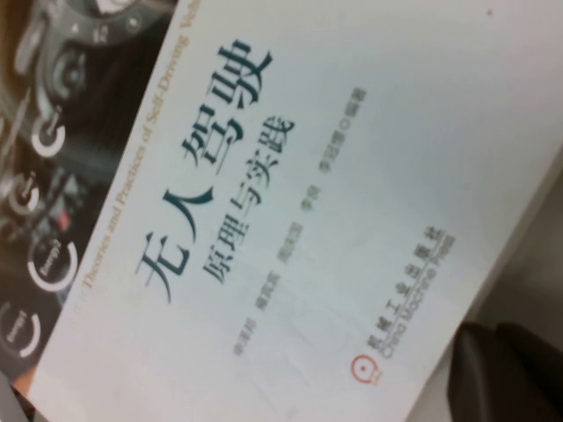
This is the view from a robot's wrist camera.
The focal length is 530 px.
the spot at (423,196) depth value: 111 millimeters.
camera-to-spot at (186,329) distance: 138 millimeters.
the spot at (423,196)–the spot at (550,294) distance: 38 millimeters.
estimated depth of the spot at (69,273): 160 millimeters.
